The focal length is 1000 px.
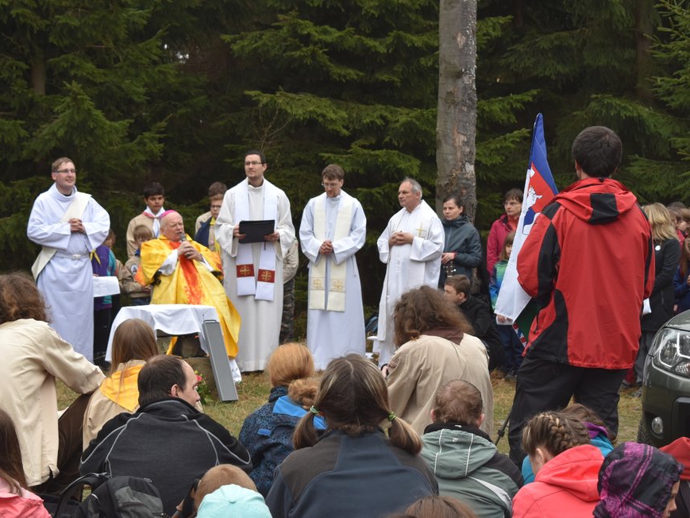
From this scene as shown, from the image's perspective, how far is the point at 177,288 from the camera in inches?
388

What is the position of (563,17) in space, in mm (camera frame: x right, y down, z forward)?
(4108, -4548, 18807)

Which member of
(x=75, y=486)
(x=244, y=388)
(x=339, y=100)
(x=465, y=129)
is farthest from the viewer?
(x=339, y=100)

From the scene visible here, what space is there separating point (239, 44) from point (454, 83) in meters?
4.93

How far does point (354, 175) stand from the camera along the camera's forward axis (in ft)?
53.7

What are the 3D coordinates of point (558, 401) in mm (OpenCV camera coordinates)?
(1161, 775, 5435)

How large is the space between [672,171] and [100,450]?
44.1ft

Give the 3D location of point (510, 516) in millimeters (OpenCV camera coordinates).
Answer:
(676, 1050, 4076)

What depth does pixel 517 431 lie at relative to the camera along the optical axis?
18.0ft

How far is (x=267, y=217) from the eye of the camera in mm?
11040

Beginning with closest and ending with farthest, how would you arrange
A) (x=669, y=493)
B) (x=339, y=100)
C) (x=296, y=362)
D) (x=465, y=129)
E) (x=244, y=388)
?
1. (x=669, y=493)
2. (x=296, y=362)
3. (x=244, y=388)
4. (x=465, y=129)
5. (x=339, y=100)

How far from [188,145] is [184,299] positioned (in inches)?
338

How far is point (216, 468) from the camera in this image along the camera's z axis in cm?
367

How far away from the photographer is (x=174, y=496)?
14.2ft

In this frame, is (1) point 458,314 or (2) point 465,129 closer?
(1) point 458,314

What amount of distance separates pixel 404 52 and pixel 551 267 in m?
11.2

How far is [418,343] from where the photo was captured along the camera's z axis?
5547mm

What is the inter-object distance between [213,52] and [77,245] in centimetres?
947

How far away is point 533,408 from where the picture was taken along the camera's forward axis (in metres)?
5.39

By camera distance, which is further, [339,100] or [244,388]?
[339,100]

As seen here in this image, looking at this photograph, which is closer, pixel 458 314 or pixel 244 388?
pixel 458 314

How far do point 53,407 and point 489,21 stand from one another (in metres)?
12.0

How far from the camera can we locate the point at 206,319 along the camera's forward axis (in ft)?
30.8
